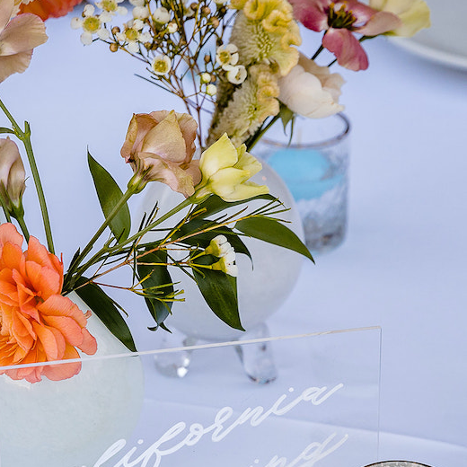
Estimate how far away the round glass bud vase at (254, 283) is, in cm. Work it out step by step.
Endpoints: (262, 161), (262, 383)
Actual size: about 12.8 cm
Apparent size = 383 - 161 = 222 px
Focal length: about 1860 px
Depth = focal length * actual size / apparent size = 1860 * 12.8 / 222 = 107.2 cm
